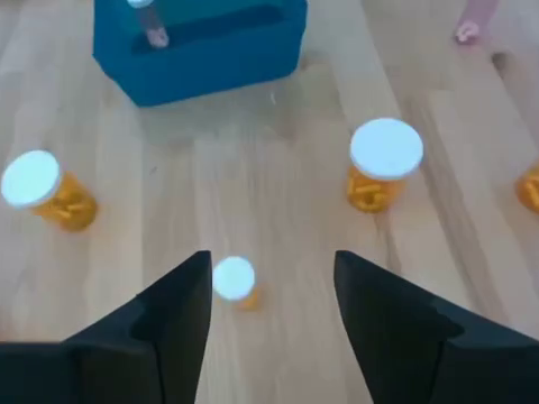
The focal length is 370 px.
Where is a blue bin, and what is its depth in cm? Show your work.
Pixel: (235, 37)
Endpoints: (94, 53), (299, 53)
Apparent span = 299 - 94 = 205 px
Real span ≈ 17.8 cm
Distance = focal length · real span / apparent span = 370 · 17.8 / 205 = 32.1 cm
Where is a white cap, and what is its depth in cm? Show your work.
Pixel: (387, 145)
Endpoints: (350, 149), (422, 149)
Apparent span = 422 - 350 = 72 px
Real span ≈ 4.5 cm
Distance = focal length · real span / apparent span = 370 · 4.5 / 72 = 23.1 cm
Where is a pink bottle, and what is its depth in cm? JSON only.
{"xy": [477, 21], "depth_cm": 32.1}
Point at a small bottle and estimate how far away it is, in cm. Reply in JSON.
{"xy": [151, 21], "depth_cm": 35.5}
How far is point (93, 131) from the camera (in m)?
0.358
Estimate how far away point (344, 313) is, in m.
0.098
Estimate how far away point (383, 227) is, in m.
0.280
